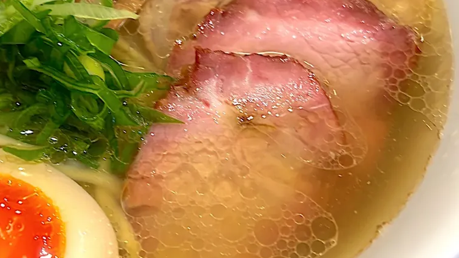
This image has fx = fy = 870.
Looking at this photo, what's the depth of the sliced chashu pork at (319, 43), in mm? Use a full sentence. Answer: The photo places the sliced chashu pork at (319, 43) at a depth of 215 mm.
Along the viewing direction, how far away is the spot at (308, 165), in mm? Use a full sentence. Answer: In camera coordinates, the spot at (308, 165) has a depth of 200 mm.
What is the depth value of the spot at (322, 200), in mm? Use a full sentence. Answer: The spot at (322, 200) is at a depth of 197 mm.
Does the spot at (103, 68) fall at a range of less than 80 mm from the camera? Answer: No.
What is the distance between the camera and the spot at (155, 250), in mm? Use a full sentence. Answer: The range from the camera to the spot at (155, 250) is 191 mm.
